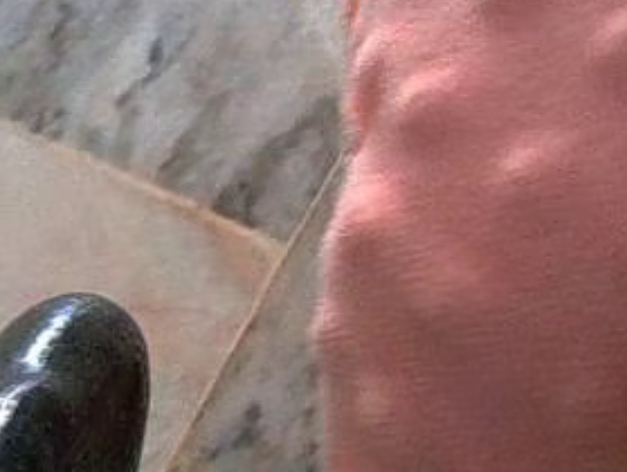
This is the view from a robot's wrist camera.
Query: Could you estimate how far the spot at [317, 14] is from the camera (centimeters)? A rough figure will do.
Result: 67 centimeters.
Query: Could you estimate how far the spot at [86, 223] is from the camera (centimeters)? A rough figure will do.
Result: 64 centimeters.
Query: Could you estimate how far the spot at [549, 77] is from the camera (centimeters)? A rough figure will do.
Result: 11 centimeters.
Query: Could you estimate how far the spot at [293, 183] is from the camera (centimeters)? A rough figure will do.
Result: 62 centimeters.
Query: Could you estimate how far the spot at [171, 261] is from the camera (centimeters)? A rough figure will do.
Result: 62 centimeters.
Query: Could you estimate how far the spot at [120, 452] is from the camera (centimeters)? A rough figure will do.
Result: 9 centimeters.
